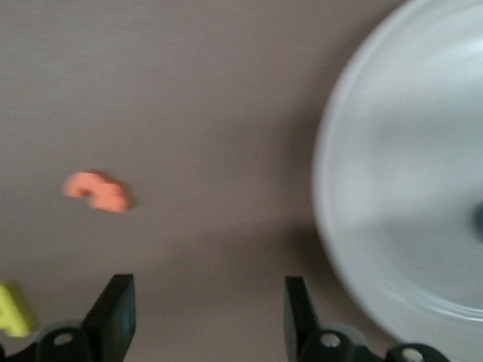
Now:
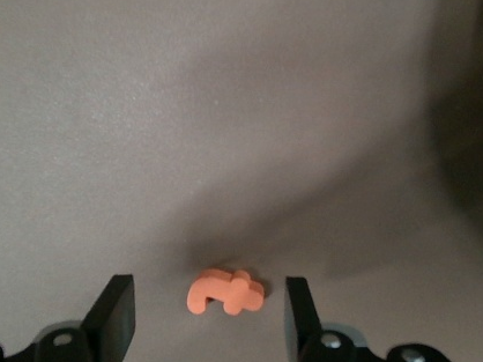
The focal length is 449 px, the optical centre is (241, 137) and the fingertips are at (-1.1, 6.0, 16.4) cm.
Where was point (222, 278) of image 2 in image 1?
[99, 178]
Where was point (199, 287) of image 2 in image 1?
[78, 177]
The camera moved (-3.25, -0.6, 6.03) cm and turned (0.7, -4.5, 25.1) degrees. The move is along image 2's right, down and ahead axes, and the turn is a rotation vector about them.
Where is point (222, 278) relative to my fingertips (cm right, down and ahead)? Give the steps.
Same point in image 1: (99, 178)
Lens distortion: small
Without the rotation = (99, 178) rotated by (-0.7, 4.5, -25.1) degrees = (167, 230)
Parallax in x = 167 - 222 = -55 px
Pixels from centre = 167 - 241 = -74 px
Depth = (focal length * move right - pixels from centre * move ahead) / parallax = (449 * (-3.25) - (-74) * 6.03) / (-55) = (-1459.25 - (-446.22)) / (-55) = -1013.03 / (-55) = 18.4 cm
Right of the camera = (x - centre x) * depth / focal length = (222 - 241) * 18.4 / 449 = -0.8 cm
Down from the camera = (y - centre y) * depth / focal length = (278 - 137) * 18.4 / 449 = 5.8 cm
From the fingertips = (right, down, depth) - fingertips = (-0.8, 5.8, 18.4) - (-1.1, 6.0, 16.4) = (0.3, -0.2, 2.0) cm
Between the fingers? no
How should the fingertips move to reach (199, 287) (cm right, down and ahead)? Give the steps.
Same point in image 1: (78, 177)
Lens distortion: small
Without the rotation = (78, 177) rotated by (-0.7, 4.5, -25.1) degrees = (148, 238)
Parallax in x = 148 - 199 = -51 px
Pixels from centre = 148 - 241 = -93 px
Depth = (focal length * move right - pixels from centre * move ahead) / parallax = (449 * (-3.25) - (-93) * 6.03) / (-51) = (-1459.25 - (-560.79)) / (-51) = -898.46 / (-51) = 17.6 cm
Right of the camera = (x - centre x) * depth / focal length = (199 - 241) * 17.6 / 449 = -1.6 cm
Down from the camera = (y - centre y) * depth / focal length = (287 - 137) * 17.6 / 449 = 5.9 cm
From the fingertips = (right, down, depth) - fingertips = (-1.6, 5.9, 17.6) - (-1.1, 6.0, 16.4) = (-0.5, -0.1, 1.2) cm
Between the fingers? maybe
